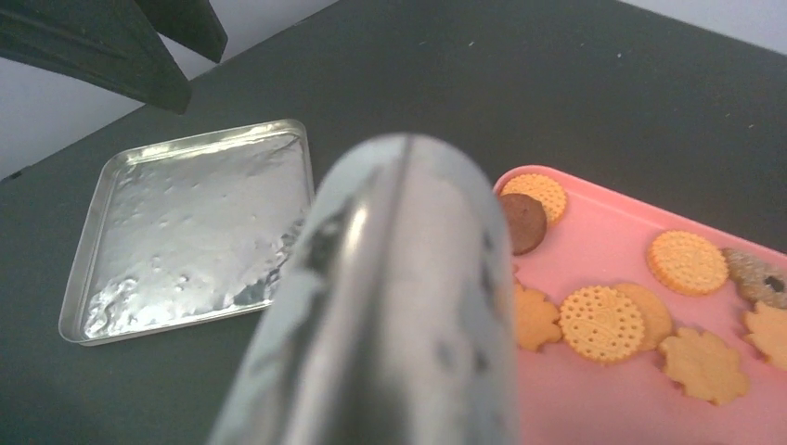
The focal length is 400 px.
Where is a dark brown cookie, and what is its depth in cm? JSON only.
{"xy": [522, 209], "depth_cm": 27.7}
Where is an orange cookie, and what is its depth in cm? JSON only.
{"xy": [687, 263], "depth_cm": 26.2}
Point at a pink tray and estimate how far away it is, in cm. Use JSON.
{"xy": [588, 402], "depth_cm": 22.8}
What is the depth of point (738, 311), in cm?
25.1
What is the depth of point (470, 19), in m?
0.475
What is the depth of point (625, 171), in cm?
32.7
